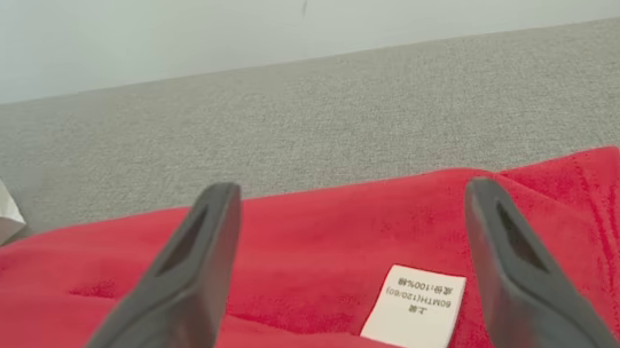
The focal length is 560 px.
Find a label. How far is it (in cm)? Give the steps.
Position in the image: (418, 309)
Edge pixels: (378, 297), (457, 319)
Apparent size = sqrt((457 - 378)^2 + (319 - 297)^2) = 82 px
Actual size: about 2.8 cm
Distance from the camera = focal length * actual size / apparent size = 560 * 2.8 / 82 = 19.1 cm
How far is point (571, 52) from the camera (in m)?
0.37
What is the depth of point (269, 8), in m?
0.60
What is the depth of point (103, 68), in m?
0.65
